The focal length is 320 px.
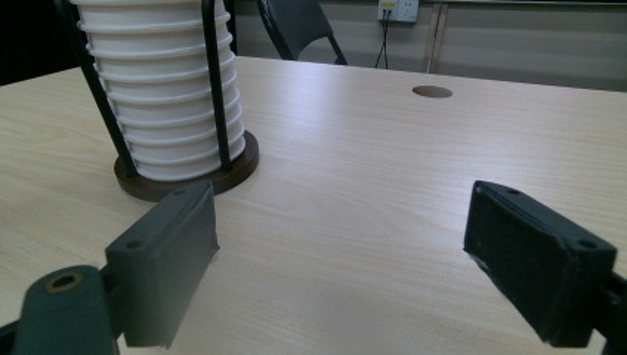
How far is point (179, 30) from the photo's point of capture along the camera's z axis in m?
0.17

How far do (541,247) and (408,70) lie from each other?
1.60m

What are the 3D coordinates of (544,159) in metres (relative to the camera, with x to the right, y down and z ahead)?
(0.191, -0.015, 0.263)

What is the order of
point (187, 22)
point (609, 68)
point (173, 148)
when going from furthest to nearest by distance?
point (609, 68)
point (173, 148)
point (187, 22)

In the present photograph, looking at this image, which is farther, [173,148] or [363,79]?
[363,79]

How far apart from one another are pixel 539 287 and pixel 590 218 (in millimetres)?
177

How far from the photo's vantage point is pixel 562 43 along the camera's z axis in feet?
4.19

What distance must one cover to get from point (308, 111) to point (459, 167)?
6.59 inches

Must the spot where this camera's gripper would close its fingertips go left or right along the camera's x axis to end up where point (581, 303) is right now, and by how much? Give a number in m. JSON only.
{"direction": "right", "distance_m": 0.047}

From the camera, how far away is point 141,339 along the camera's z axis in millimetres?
69

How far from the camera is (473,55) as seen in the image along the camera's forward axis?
1.40m

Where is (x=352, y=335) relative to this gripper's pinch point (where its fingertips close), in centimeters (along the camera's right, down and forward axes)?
(0.8, 6.1, 2.5)

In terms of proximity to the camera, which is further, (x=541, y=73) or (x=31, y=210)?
(x=541, y=73)

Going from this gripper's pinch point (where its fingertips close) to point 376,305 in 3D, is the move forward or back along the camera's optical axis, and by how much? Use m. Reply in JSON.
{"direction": "forward", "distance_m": 0.037}

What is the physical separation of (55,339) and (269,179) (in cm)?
19.4

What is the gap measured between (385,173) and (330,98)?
172mm

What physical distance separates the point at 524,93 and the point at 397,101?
169 mm

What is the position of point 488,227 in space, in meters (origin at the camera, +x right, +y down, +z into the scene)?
(0.049, 0.014, 0.089)

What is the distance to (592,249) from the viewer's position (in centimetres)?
6.3

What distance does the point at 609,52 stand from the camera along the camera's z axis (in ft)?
4.08

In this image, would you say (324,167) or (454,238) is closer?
(454,238)

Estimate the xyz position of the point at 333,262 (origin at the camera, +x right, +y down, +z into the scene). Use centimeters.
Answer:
(1.1, 4.5, 17.1)

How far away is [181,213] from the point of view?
8.0 centimetres

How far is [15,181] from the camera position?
238 millimetres

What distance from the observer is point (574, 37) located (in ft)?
4.12

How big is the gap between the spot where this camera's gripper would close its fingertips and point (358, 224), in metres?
0.09

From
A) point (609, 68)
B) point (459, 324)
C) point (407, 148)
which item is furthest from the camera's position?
point (609, 68)
